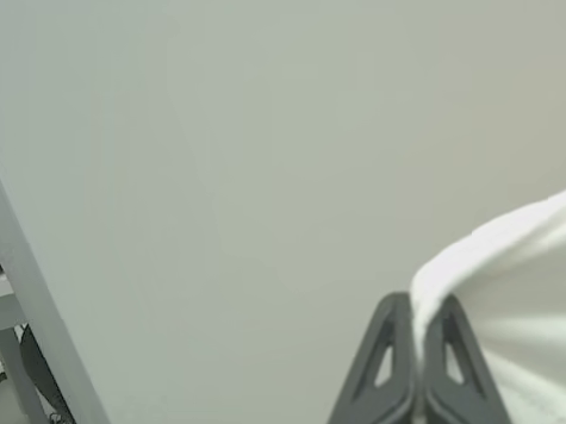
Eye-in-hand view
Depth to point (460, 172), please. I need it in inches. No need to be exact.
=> The camera is 17 in from point (460, 172).
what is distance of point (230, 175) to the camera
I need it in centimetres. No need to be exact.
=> Roughly 46 cm.
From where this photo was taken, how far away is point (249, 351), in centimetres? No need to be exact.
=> Around 48 cm.
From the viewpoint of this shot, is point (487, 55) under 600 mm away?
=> Yes
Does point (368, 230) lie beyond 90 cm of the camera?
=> No
